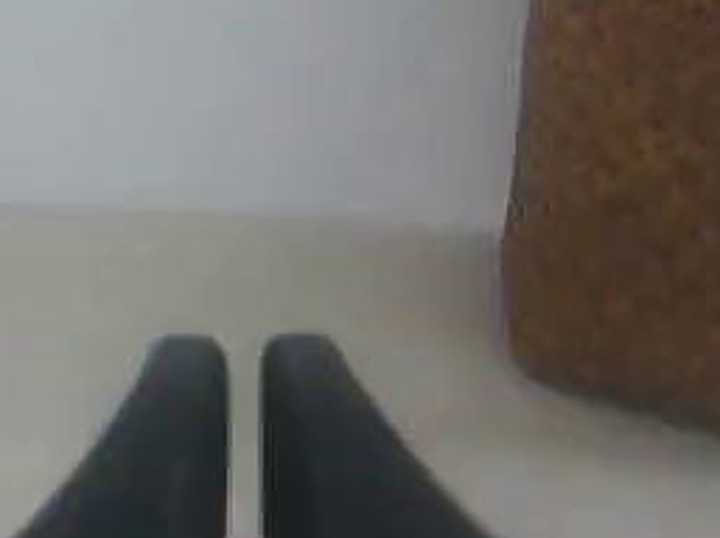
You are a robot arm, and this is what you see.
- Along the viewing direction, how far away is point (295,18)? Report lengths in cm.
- 65.8 cm
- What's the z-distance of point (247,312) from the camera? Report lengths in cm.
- 63.4 cm
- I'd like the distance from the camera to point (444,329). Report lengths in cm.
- 64.4 cm
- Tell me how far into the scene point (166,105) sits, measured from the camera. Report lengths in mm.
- 676 mm
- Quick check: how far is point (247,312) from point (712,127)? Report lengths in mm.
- 236 mm
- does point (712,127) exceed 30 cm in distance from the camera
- yes
